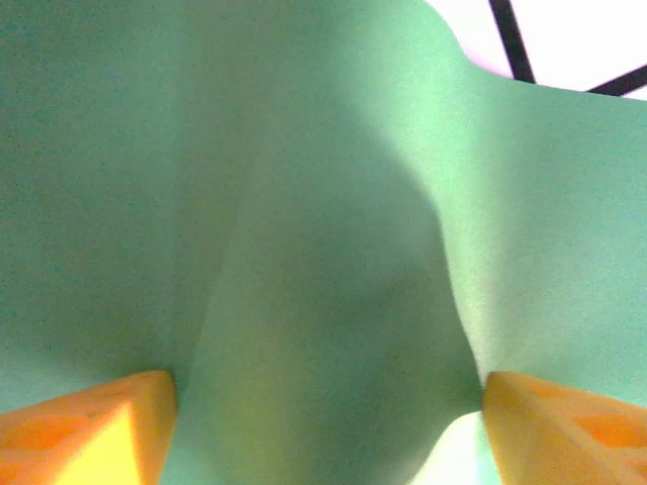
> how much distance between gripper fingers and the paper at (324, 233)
~0.037 m
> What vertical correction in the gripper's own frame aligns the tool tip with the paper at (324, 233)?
up: 0.036 m
